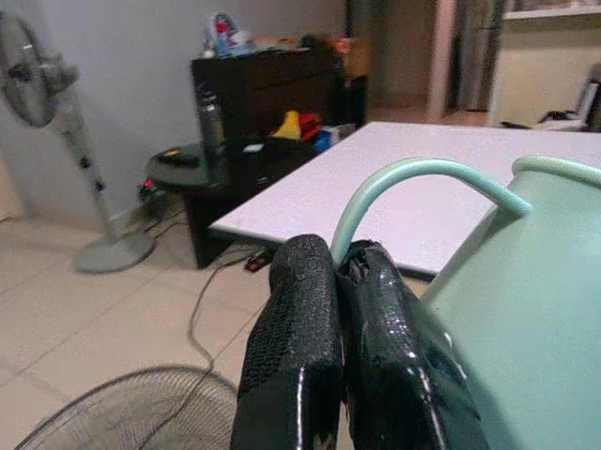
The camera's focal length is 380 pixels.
Query: How far is pixel column 40, row 63 from me, looking through this camera? [millimeters] Format: JSON
Result: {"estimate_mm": 1206}
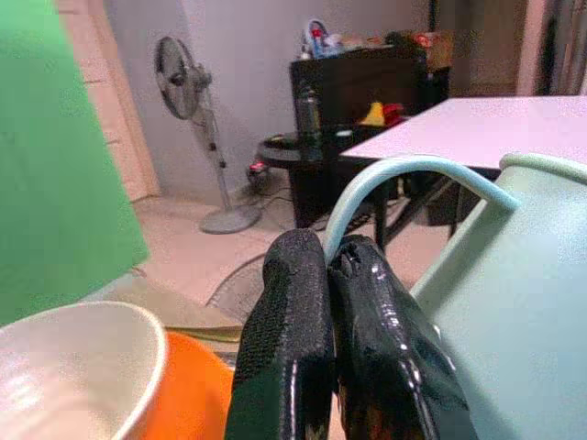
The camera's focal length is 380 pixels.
Query: How far is the white bowl at column 64, row 367 from me, looking through this camera? [millimeters] Format: JSON
Result: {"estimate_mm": 239}
